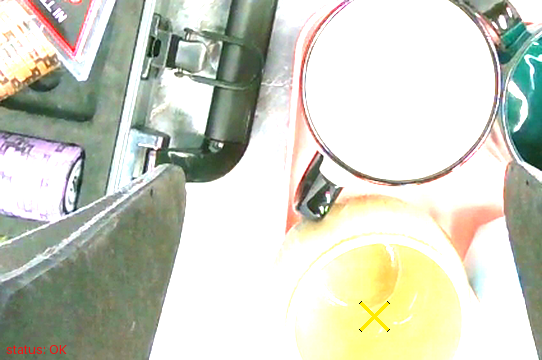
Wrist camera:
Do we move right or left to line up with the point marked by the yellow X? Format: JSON {"estimate": "right"}
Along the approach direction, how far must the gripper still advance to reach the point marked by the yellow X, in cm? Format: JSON {"estimate_cm": 2.8}
